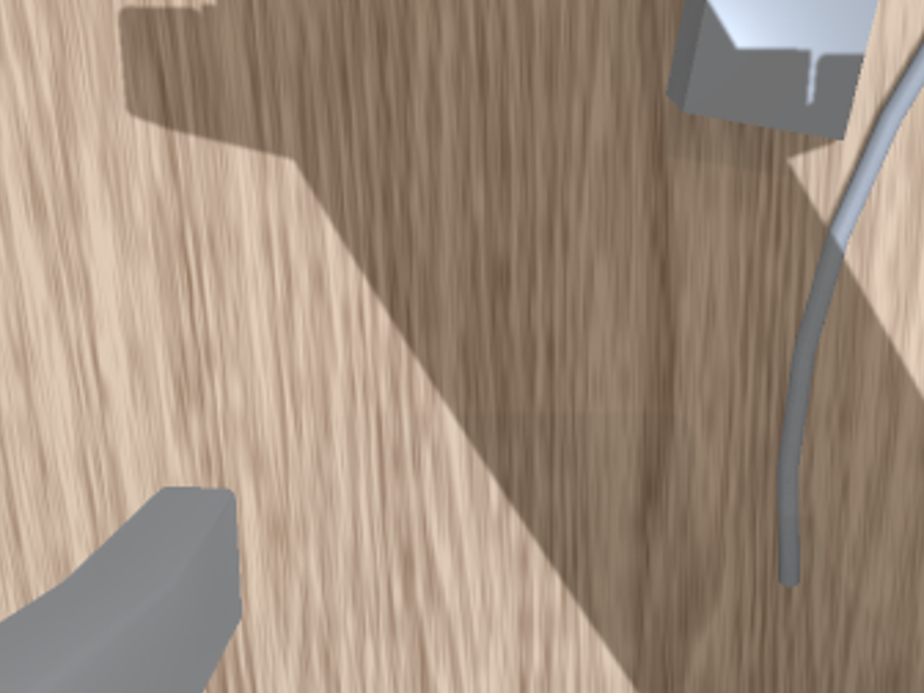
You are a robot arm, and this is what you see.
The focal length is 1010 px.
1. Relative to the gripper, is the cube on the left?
no
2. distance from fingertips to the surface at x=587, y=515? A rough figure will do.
approx. 165mm
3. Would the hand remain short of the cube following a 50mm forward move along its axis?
yes
